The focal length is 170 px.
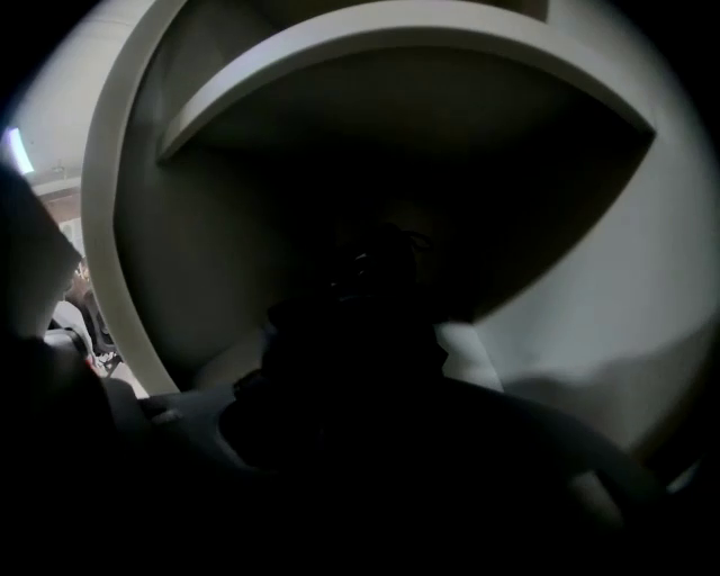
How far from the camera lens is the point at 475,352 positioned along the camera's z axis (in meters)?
0.17

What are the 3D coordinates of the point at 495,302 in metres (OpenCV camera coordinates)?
(0.154, 0.017, 0.165)

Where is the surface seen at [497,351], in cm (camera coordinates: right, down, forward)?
(14.4, 6.8, 14.4)

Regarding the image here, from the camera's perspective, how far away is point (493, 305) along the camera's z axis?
0.17m

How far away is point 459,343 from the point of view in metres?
0.19

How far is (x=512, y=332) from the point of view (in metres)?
0.13

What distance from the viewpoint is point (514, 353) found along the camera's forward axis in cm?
11.6

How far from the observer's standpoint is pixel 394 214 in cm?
35.0

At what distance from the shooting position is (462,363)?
160 mm

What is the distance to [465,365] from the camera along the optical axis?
15.8 centimetres

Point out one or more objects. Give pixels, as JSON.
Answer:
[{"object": "umbrella", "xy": [349, 303]}]
